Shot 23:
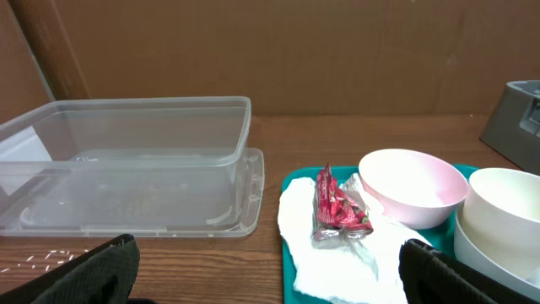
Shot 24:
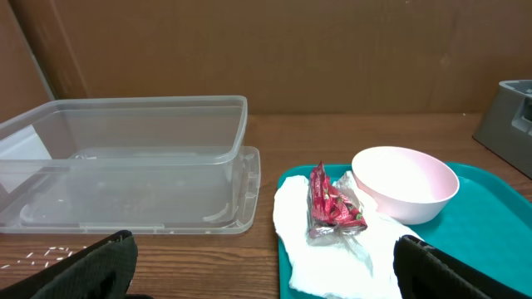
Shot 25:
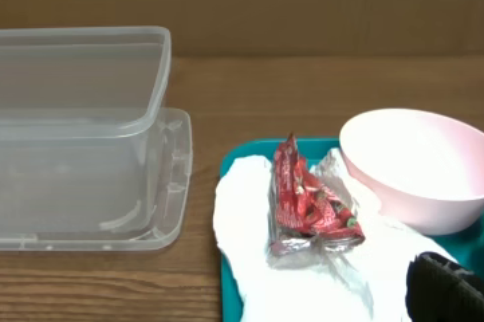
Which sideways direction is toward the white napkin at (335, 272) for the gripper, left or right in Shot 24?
Right.
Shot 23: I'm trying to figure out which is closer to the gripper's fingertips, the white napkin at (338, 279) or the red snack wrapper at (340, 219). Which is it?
The white napkin.
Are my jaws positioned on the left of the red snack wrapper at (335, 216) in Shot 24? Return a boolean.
True
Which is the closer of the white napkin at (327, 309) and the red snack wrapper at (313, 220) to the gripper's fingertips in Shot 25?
The white napkin.
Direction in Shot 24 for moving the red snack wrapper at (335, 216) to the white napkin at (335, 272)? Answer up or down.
Down.
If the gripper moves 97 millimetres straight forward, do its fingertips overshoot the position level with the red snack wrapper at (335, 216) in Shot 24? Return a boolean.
False
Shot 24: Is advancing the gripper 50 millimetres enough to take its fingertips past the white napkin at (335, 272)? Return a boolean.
False
